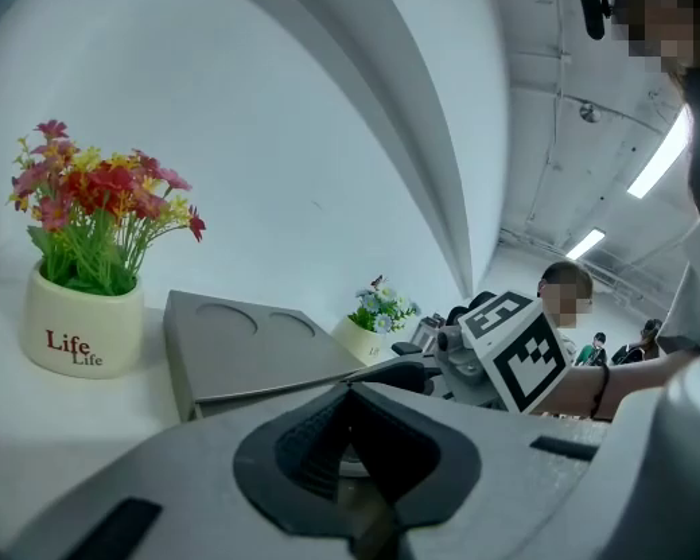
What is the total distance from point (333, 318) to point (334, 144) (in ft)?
1.880

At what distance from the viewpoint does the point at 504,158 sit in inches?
62.09

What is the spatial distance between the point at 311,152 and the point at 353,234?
0.293m

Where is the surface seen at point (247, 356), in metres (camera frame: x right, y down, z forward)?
(-0.106, 0.079, 0.188)

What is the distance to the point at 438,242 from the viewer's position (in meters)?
1.359

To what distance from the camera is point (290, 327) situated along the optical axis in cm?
30.6

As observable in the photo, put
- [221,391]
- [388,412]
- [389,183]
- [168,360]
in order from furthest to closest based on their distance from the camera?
[389,183] > [168,360] > [221,391] > [388,412]

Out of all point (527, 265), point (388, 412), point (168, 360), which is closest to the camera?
point (388, 412)

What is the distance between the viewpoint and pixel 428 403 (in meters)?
0.078

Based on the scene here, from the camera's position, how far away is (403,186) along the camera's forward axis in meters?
0.773

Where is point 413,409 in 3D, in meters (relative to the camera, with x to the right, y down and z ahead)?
(0.027, 0.054, 0.074)

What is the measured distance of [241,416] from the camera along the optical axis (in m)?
0.066

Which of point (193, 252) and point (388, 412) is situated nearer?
point (388, 412)

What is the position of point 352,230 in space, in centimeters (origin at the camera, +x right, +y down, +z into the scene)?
(0.7, -16.1, 65.2)

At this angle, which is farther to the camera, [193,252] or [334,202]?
[334,202]

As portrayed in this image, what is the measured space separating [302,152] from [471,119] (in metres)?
0.790

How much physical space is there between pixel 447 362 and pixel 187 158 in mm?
470

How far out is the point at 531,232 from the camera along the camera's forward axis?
3231 millimetres

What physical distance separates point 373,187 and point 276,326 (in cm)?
55.7

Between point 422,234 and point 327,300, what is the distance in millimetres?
702

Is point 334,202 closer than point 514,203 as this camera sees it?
Yes

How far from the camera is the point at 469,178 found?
876 millimetres

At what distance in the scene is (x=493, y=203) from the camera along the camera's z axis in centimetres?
179.3
